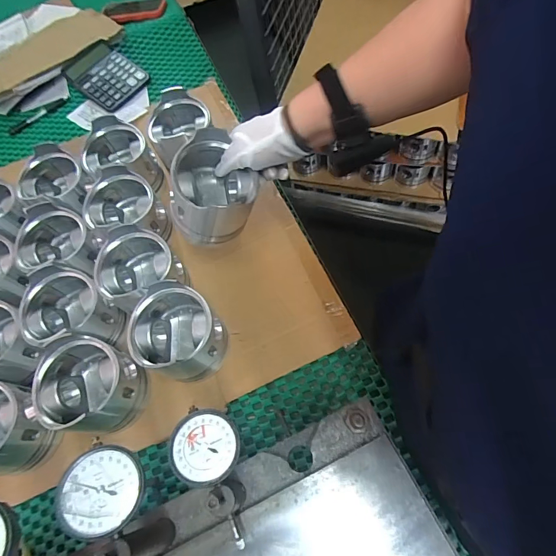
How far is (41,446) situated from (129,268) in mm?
253

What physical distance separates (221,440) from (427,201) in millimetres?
1118

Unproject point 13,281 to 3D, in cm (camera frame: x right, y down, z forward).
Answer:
(-38.2, 0.6, 53.3)

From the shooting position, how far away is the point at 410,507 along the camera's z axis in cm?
30.2

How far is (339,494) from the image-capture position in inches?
12.12

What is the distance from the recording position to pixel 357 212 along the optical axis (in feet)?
4.321

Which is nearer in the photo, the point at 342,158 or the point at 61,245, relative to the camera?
the point at 342,158

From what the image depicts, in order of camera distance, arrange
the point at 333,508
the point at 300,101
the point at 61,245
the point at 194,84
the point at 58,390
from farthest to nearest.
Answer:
the point at 194,84, the point at 61,245, the point at 58,390, the point at 300,101, the point at 333,508

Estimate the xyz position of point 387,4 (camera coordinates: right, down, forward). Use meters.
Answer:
(0.394, -0.982, 1.324)

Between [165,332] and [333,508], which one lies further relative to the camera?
[165,332]

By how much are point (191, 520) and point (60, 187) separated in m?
0.569

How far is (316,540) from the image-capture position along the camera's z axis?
29.8cm

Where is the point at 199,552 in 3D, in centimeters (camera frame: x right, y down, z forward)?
(-6.4, 22.3, 30.0)

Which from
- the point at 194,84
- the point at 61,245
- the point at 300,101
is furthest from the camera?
the point at 194,84

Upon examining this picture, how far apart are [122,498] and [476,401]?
0.239 metres

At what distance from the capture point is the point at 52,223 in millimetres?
560

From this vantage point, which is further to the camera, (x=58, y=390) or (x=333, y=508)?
(x=58, y=390)

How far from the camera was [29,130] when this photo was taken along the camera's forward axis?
79.0 cm

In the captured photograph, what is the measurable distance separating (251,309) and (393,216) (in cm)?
90.3

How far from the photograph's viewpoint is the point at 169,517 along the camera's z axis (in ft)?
1.057

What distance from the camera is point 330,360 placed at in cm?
49.4

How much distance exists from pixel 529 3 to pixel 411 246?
1.461 metres

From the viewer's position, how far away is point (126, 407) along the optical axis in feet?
1.530
